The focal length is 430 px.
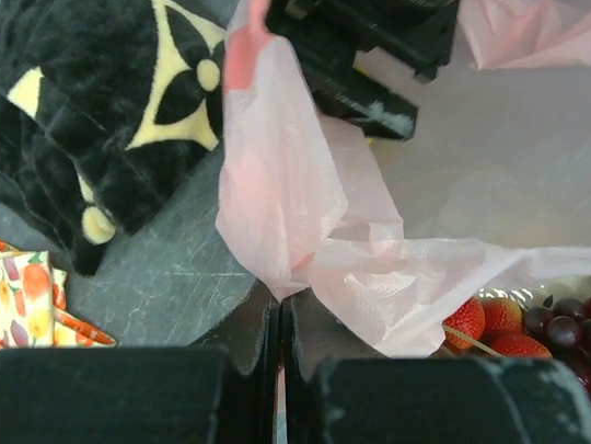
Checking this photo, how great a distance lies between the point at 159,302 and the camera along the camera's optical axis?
0.397 meters

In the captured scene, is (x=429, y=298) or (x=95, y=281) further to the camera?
(x=95, y=281)

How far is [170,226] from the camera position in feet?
1.324

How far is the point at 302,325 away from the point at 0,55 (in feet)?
1.386

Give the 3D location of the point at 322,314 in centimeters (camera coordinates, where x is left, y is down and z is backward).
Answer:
(-0.6, 2.1, -10.0)

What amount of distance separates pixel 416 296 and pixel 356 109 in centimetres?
11.8

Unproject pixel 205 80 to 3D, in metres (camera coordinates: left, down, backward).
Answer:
(0.072, -0.113, -0.340)

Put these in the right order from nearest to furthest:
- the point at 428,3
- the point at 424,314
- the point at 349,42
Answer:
the point at 424,314
the point at 428,3
the point at 349,42

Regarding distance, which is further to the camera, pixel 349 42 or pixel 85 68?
pixel 85 68

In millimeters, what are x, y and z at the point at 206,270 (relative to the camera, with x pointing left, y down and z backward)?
(82, 44, -392)

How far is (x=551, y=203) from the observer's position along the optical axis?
0.321 meters

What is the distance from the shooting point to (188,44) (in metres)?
0.342

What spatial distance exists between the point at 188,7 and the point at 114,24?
63mm

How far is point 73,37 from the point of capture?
34.8 cm

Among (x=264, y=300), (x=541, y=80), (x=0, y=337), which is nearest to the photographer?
(x=264, y=300)

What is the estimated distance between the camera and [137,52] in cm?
34.1

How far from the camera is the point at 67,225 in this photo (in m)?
0.392

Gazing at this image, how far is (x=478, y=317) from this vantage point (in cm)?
28.6

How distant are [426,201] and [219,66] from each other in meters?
0.201

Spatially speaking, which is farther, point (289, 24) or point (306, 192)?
point (289, 24)

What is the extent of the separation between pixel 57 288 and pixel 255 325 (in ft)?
1.250

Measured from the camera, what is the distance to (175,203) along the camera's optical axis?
0.405m

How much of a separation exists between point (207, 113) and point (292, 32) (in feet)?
0.535
